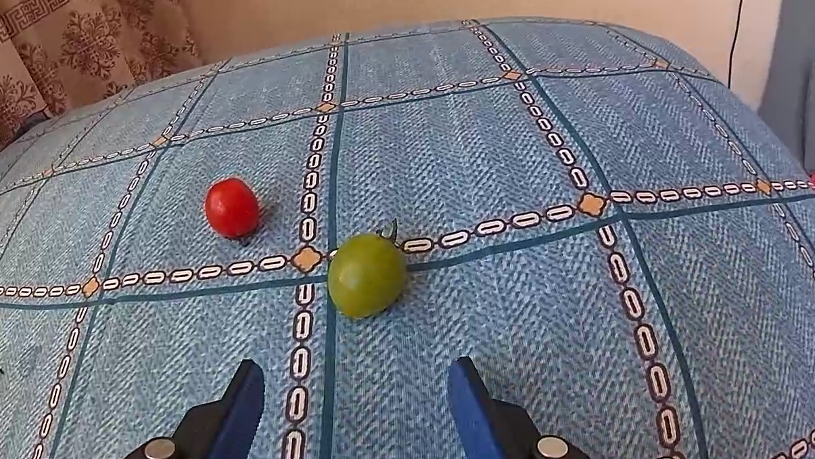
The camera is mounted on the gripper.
- the green fruit aperture needed: 29 mm
- the green fruit range from camera: 143 mm
- depth reading for the small red tomato: 178 mm
